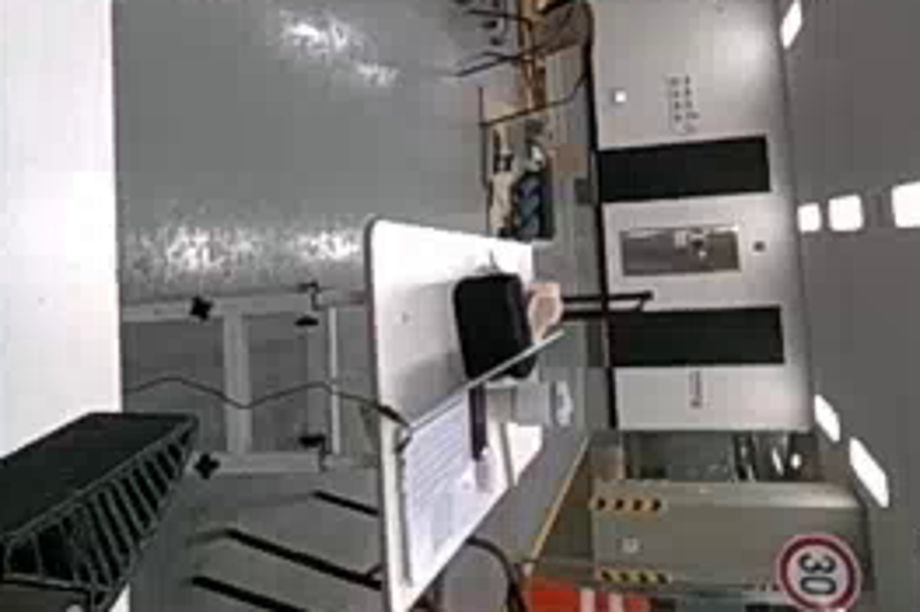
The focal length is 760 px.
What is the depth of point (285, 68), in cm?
242.3
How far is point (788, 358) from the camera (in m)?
8.572
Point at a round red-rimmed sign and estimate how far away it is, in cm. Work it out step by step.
Pixel: (816, 561)
Opposite edges: (778, 575), (858, 575)
Apparent size = 858 - 778 = 80 px
Actual size ≈ 44.7 cm
Depth = focal length * actual size / apparent size = 760 * 44.7 / 80 = 424.6 cm
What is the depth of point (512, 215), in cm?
524.7
